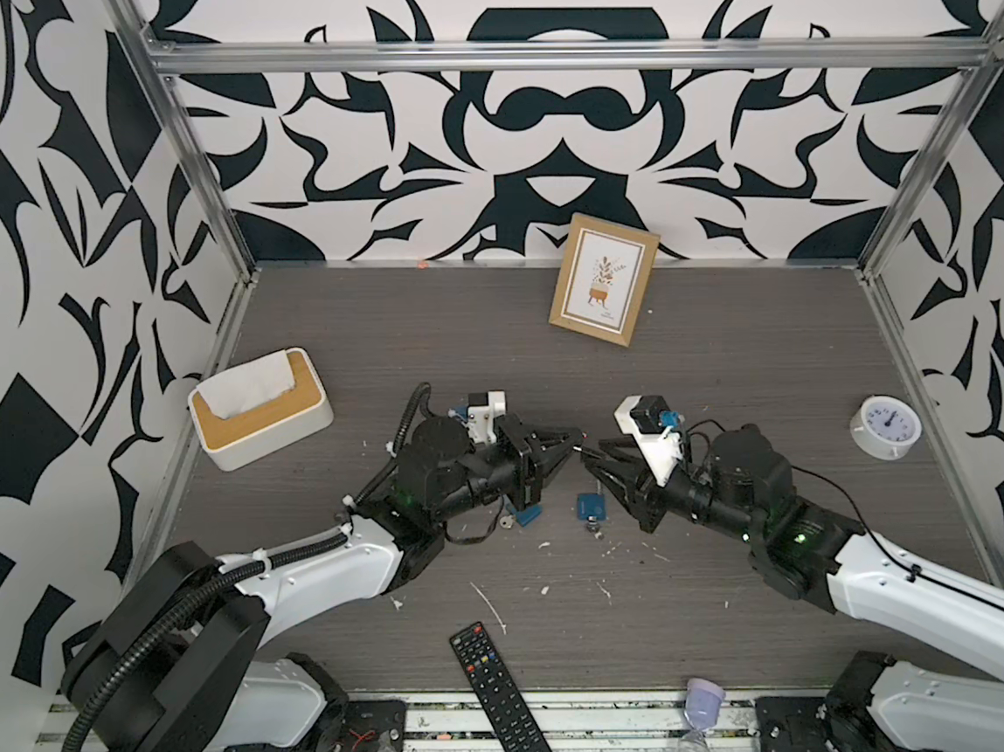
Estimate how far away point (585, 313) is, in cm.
112.1
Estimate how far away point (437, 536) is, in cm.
65.9
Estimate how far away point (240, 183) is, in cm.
114.9
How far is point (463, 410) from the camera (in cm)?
79.7
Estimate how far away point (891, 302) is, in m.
1.255
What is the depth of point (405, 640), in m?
0.840
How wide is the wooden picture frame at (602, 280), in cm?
15.3
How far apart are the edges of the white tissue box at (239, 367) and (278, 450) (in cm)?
13.7
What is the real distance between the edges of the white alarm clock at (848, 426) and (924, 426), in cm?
11.1
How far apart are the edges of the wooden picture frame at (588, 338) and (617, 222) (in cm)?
19.9
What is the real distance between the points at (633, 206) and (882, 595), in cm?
80.1
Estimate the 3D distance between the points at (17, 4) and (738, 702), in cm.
114.4
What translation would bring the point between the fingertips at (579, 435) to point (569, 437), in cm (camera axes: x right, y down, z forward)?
-1.3, 0.1, -0.5
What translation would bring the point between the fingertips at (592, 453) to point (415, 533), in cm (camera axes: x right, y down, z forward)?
-18.5, 5.6, -12.4
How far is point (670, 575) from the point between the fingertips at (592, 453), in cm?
24.1
